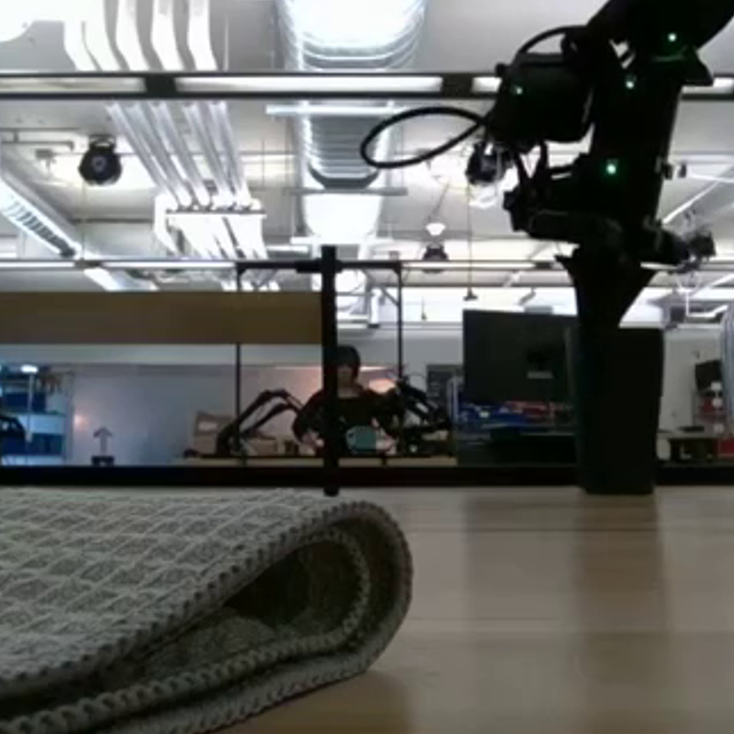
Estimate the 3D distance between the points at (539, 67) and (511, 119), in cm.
4.9
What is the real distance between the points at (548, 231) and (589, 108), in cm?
14.2
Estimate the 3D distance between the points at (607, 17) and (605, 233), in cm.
16.8
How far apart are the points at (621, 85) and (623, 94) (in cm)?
0.7
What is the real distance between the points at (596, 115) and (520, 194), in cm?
7.7
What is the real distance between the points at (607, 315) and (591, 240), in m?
0.094
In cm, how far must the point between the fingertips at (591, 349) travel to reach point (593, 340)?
1.2
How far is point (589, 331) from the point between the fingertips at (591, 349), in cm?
1.8
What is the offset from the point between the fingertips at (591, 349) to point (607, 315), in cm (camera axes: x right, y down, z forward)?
0.4, -2.5, -2.4
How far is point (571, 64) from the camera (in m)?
0.572
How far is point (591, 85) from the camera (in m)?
0.570
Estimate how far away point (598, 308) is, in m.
0.560
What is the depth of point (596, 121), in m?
0.548
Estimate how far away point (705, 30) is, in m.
0.540
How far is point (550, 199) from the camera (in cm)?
56.6
